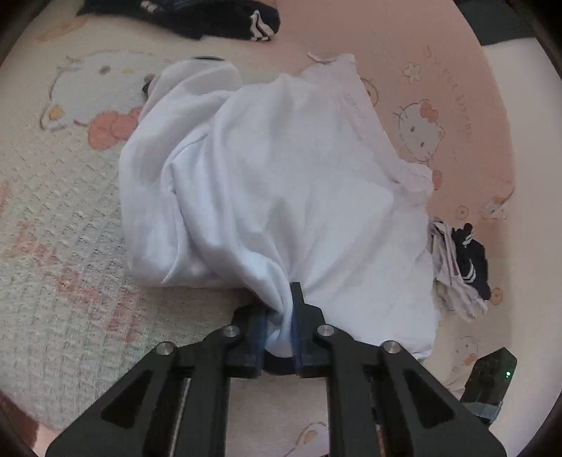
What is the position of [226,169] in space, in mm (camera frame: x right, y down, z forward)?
(-26, -31, 99)

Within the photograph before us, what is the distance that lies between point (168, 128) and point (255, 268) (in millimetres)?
89

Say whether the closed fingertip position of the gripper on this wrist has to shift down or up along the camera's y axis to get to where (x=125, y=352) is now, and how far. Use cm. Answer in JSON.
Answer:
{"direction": "down", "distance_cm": 2.7}

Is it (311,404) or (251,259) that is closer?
(251,259)

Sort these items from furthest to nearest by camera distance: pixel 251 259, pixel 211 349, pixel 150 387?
pixel 251 259
pixel 211 349
pixel 150 387

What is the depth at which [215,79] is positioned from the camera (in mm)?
129

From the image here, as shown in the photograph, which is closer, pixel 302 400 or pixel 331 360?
pixel 331 360

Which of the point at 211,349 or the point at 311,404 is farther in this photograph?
the point at 311,404

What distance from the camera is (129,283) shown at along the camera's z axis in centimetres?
9.2

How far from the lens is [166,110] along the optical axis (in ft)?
0.332

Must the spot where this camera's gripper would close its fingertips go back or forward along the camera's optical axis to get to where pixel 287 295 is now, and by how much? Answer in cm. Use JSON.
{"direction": "back", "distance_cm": 3.7}

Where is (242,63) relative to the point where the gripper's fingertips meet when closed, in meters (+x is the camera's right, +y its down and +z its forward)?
(-0.046, -0.240, 0.067)

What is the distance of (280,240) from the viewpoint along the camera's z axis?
11.7 cm

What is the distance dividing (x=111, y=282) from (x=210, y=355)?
72 mm

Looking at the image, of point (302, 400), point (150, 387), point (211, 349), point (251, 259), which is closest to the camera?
point (150, 387)

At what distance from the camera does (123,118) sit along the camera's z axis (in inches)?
4.23

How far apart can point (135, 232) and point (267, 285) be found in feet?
0.201

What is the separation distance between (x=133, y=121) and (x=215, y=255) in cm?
12.2

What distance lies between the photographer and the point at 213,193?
3.66 inches

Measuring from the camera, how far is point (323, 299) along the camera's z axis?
0.131m

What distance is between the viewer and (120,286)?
8.8cm

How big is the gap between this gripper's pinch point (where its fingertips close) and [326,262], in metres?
0.035

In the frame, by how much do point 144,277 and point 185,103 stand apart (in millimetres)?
105

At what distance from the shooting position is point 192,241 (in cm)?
8.9

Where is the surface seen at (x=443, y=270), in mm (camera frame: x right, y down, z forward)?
(342, 77, 356)

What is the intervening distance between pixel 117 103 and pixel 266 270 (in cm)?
16.4

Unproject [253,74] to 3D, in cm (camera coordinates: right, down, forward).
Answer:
(-3.2, -18.8, 20.4)
